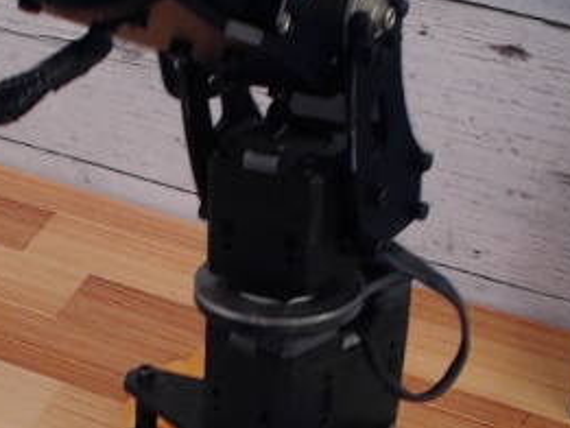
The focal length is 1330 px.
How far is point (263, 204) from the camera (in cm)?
29.4
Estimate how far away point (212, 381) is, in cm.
32.7
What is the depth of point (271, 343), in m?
0.306
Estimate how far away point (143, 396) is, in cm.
36.0
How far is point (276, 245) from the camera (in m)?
0.296
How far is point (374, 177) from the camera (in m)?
0.287
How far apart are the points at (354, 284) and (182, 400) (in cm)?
6.3
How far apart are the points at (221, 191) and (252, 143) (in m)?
0.012
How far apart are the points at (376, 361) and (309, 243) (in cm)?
5.1
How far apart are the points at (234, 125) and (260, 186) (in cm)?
2.9
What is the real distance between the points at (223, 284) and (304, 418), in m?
0.038
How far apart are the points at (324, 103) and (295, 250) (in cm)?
4.6
